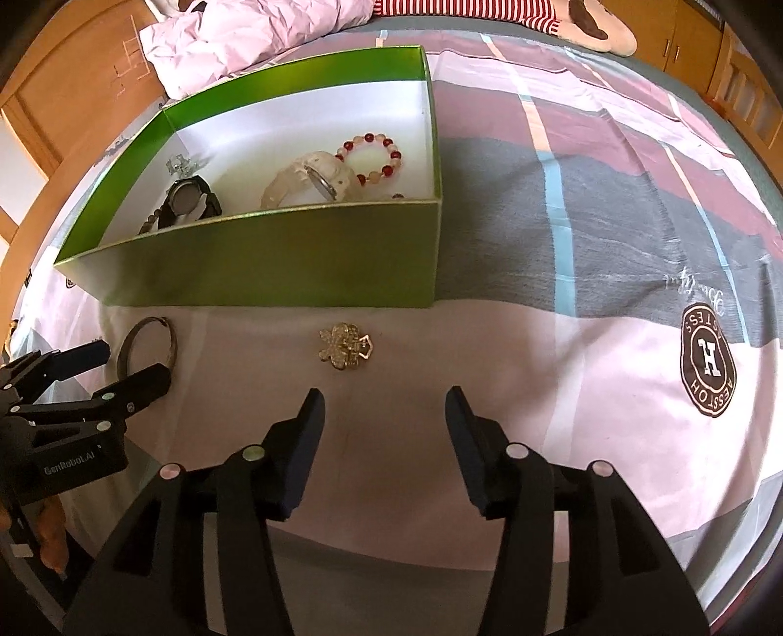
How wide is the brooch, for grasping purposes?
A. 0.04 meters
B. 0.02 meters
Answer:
B.
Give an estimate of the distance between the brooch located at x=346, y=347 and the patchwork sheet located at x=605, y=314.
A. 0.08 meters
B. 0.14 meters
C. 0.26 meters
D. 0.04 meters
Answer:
B.
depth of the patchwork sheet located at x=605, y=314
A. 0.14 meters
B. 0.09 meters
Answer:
A.
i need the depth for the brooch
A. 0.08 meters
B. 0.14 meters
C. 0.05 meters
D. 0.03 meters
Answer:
B.
